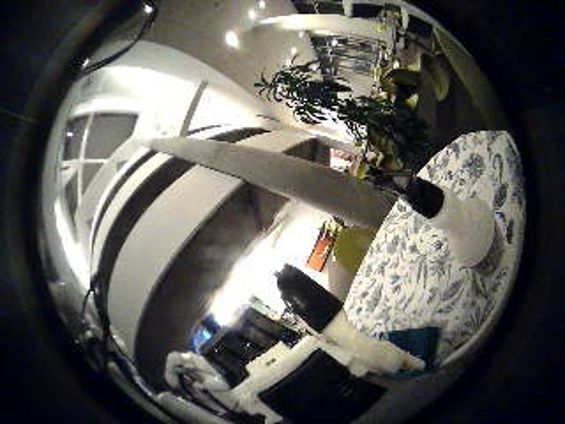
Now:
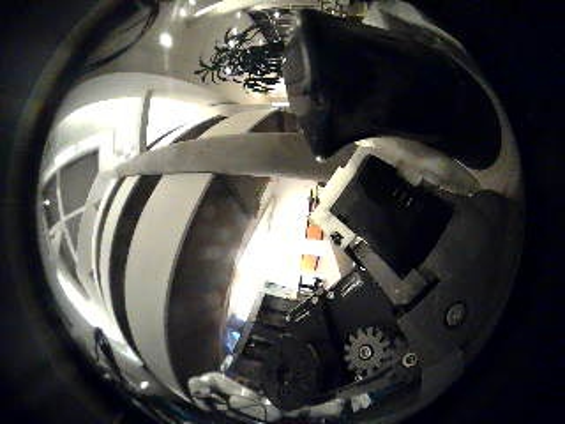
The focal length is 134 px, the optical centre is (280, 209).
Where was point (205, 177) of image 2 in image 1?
[235, 181]
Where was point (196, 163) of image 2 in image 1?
[231, 166]
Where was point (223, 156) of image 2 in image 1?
[257, 168]
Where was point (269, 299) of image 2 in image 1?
[251, 313]
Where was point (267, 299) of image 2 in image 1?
[249, 312]
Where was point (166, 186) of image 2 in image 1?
[196, 175]
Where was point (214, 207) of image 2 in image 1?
[232, 210]
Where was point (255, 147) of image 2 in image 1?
[287, 169]
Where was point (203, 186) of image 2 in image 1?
[230, 189]
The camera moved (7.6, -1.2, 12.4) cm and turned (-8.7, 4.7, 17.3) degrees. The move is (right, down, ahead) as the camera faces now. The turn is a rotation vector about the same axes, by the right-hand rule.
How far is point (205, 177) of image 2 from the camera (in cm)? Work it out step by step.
Same point in image 1: (235, 181)
Lens distortion: too large to triangulate
Estimated depth ~ 188.0 cm
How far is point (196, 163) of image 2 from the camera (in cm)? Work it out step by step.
Same point in image 1: (231, 166)
Lens distortion: too large to triangulate
Estimated depth ~ 187.1 cm
